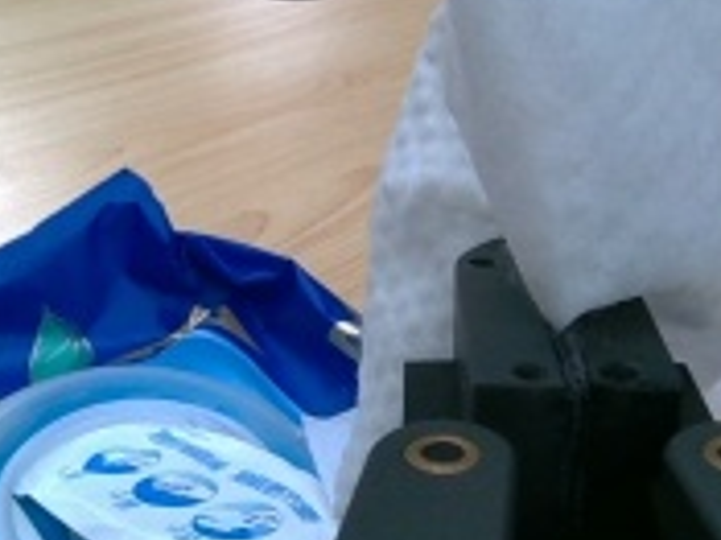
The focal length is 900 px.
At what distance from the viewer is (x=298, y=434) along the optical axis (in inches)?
7.65

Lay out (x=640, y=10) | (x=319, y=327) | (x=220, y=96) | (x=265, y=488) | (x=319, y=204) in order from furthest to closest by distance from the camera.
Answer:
1. (x=220, y=96)
2. (x=319, y=204)
3. (x=319, y=327)
4. (x=265, y=488)
5. (x=640, y=10)

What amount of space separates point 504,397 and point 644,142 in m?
0.032

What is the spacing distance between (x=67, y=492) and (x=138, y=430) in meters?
0.022

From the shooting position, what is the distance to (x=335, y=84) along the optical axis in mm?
378

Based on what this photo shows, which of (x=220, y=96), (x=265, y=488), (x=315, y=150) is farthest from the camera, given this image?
(x=220, y=96)

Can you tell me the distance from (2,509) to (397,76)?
272mm

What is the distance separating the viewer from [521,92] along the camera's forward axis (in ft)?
0.310

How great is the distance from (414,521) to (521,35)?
5.2 cm

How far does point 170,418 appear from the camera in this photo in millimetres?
187

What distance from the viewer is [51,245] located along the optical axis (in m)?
0.226

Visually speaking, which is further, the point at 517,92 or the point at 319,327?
the point at 319,327

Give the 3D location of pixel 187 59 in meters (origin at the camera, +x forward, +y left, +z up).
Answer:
(0.389, 0.072, 0.088)

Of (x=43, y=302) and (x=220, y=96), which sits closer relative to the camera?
(x=43, y=302)

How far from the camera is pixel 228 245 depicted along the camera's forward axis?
229 mm

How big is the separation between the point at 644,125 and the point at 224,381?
0.130m

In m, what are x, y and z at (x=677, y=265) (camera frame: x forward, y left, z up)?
(0.102, -0.037, 0.000)

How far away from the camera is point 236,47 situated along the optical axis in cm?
40.1

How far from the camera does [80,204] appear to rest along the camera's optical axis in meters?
0.234

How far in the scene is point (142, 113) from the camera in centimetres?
35.1

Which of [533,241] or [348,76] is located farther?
[348,76]

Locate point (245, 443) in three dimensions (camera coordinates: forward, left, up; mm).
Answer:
(181, 23, -35)

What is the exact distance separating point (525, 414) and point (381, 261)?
0.180 feet
